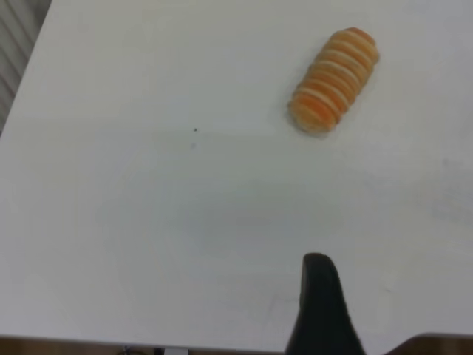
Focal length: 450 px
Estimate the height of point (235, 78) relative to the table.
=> Approx. 0cm
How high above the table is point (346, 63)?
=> Approx. 4cm
